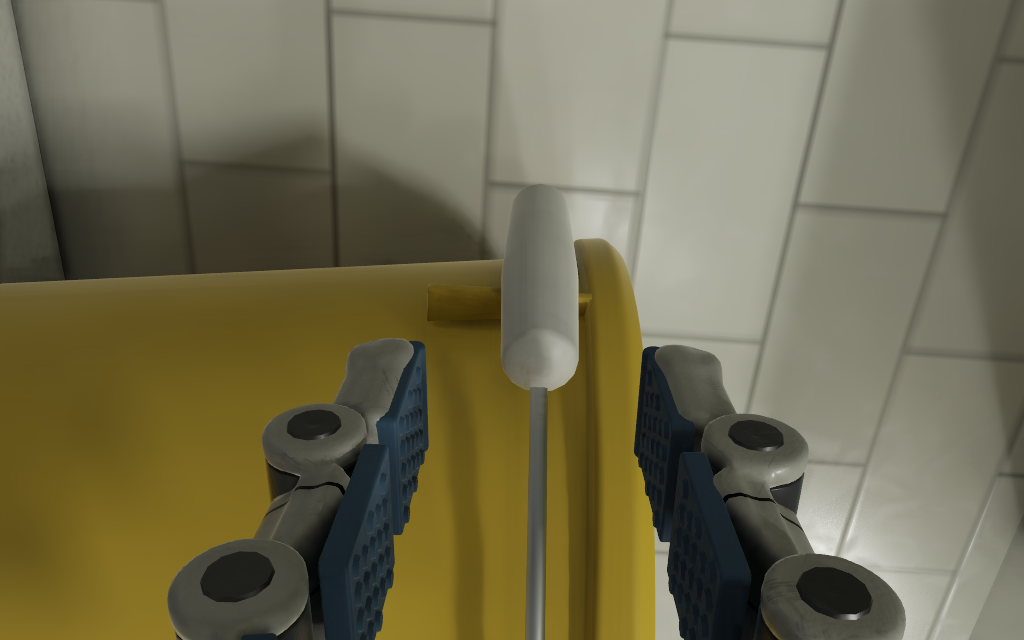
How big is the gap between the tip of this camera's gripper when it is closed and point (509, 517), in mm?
59

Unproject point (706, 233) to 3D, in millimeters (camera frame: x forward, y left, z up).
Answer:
(415, -97, 43)

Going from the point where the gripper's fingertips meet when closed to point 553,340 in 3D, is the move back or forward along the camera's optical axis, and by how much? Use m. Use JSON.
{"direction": "forward", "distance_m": 0.051}

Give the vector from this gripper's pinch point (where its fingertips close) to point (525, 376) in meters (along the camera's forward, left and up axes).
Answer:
(0.053, 0.000, 0.009)

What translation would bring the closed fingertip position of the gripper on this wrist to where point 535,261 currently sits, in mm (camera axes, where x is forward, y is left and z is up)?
(76, -3, 37)

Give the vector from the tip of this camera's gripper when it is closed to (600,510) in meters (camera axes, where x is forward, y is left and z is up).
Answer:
(0.047, -0.016, -0.021)

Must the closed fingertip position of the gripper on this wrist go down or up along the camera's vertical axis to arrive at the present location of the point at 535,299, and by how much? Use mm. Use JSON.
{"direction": "up", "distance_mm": 26}

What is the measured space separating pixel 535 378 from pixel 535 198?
7.5 cm

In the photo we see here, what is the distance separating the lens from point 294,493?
111mm

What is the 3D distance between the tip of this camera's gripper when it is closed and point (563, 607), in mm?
61

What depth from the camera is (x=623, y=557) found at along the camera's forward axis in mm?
180

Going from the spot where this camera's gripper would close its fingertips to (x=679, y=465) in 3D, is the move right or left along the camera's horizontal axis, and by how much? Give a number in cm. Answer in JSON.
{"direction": "right", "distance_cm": 2.1}

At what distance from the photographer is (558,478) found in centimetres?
19.6

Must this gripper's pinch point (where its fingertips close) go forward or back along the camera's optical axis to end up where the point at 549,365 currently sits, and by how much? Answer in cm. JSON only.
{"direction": "forward", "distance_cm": 5.1}

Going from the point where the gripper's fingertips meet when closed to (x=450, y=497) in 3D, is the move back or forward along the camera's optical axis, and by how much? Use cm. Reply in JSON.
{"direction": "forward", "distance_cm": 5.7}

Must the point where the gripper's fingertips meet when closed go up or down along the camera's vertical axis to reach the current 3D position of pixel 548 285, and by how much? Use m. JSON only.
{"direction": "up", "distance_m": 0.030}

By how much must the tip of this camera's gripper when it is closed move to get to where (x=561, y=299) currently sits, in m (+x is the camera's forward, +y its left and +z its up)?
(0.064, -0.009, 0.027)

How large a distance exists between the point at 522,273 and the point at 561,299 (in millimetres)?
15

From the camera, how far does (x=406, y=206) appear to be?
412 mm
